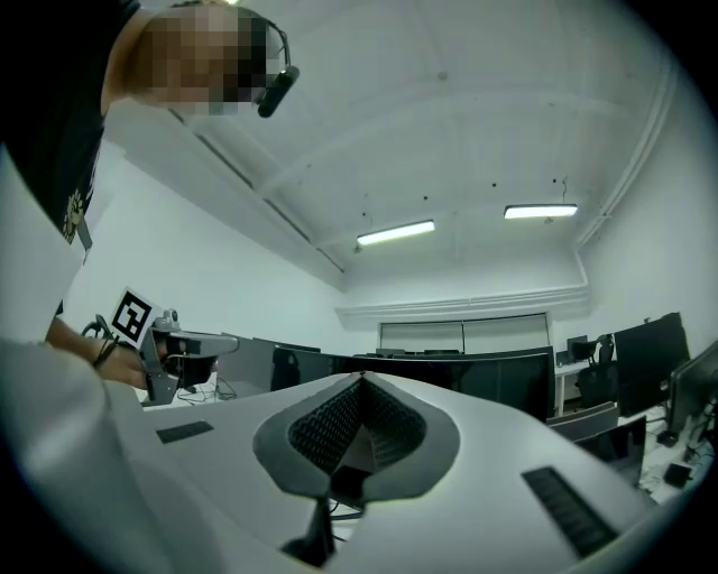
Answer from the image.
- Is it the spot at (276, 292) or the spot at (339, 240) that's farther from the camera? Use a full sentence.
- As for the spot at (276, 292) and the spot at (339, 240), the farther away is the spot at (339, 240).
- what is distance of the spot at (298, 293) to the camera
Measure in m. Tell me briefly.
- The spot at (298, 293) is at a depth of 2.94 m.
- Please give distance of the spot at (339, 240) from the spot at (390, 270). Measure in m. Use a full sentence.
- The spot at (339, 240) and the spot at (390, 270) are 1.41 m apart.
